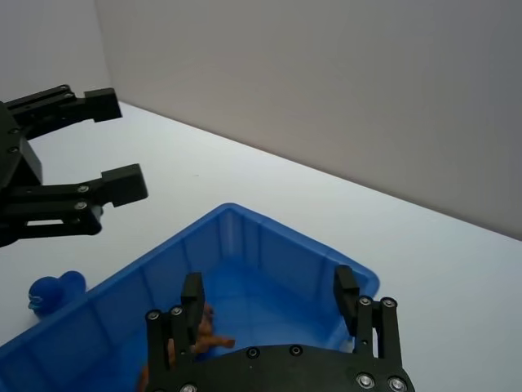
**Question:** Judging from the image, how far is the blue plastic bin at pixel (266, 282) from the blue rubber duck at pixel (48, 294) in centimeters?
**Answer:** ~20.8 centimetres

